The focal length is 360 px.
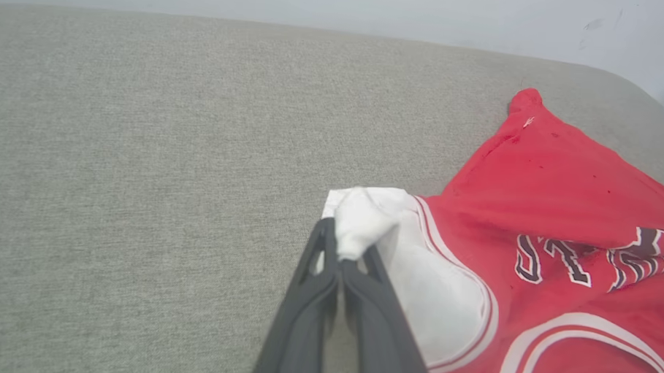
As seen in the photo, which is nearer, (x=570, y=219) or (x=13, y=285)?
(x=13, y=285)

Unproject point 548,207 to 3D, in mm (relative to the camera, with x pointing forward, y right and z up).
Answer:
(266, 168, -16)

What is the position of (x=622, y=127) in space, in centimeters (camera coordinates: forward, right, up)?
(42.9, 37.1, 7.7)

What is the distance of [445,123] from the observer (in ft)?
1.120

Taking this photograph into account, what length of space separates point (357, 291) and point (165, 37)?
1.235 ft

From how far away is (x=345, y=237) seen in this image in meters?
0.089

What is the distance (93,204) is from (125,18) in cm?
25.7

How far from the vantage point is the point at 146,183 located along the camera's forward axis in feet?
0.773

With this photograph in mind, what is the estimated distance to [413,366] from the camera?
5.9cm

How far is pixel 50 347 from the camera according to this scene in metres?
0.170

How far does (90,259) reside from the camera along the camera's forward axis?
0.651ft

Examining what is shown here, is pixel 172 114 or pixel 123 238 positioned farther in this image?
pixel 172 114

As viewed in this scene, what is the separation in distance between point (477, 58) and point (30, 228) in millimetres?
496

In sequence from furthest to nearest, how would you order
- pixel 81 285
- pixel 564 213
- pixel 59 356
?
pixel 564 213 > pixel 81 285 > pixel 59 356

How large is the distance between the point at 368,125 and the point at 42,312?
252mm

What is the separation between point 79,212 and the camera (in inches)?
8.45

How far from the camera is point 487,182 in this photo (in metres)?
0.288

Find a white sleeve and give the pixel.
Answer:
(363, 217)
